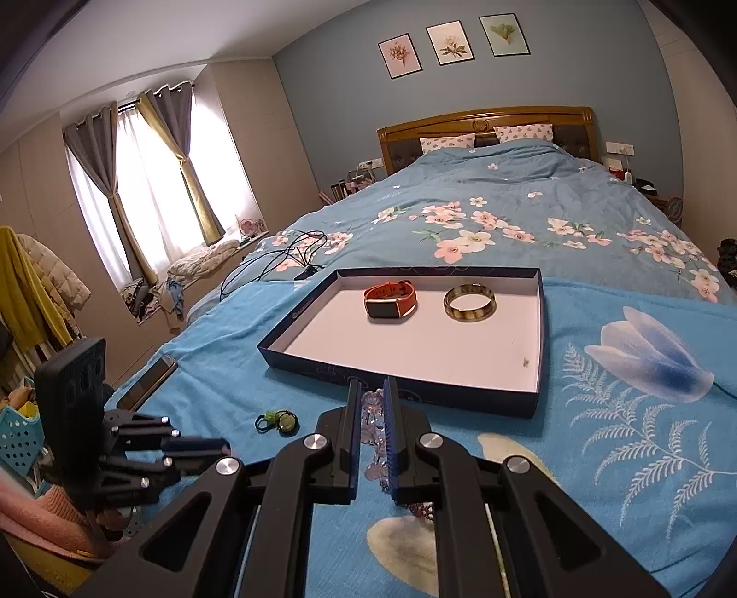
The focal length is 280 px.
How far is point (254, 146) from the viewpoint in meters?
2.141

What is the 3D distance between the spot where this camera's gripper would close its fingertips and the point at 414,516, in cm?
10.2

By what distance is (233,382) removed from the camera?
326mm

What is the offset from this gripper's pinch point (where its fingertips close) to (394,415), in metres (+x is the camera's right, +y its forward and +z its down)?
(0.007, -0.037, -0.004)

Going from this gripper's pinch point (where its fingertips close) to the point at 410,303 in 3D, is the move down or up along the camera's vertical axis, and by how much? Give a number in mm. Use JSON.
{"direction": "up", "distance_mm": 54}

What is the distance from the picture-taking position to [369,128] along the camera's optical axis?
2177mm

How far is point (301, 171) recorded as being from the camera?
2.655m

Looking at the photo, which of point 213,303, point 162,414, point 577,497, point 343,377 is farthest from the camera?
point 213,303

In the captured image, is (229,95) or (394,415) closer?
(394,415)

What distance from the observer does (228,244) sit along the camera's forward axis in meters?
2.199

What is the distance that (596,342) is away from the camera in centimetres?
21.0

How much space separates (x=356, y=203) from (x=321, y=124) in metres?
1.763

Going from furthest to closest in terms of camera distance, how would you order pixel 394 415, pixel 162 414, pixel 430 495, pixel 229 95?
pixel 229 95 → pixel 162 414 → pixel 394 415 → pixel 430 495

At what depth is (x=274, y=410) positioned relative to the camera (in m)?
0.270

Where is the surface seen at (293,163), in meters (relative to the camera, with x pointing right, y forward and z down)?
(-0.799, 2.550, -1.615)

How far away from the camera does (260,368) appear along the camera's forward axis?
33.6 centimetres

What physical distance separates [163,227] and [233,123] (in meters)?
1.134

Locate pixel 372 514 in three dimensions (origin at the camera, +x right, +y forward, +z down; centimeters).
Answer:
(0.2, 16.2, 13.5)

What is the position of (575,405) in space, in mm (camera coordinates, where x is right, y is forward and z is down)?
(165, 175, 70)

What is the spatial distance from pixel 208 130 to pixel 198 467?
299.0 centimetres

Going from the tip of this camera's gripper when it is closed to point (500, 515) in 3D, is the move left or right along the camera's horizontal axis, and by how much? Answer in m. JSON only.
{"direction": "right", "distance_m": 0.034}

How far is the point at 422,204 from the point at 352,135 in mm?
2008

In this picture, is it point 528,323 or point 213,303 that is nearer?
point 528,323

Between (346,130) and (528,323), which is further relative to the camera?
(346,130)

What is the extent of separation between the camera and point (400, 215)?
2.657 ft

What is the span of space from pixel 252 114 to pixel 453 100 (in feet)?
6.025

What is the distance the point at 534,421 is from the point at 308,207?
304.2 centimetres
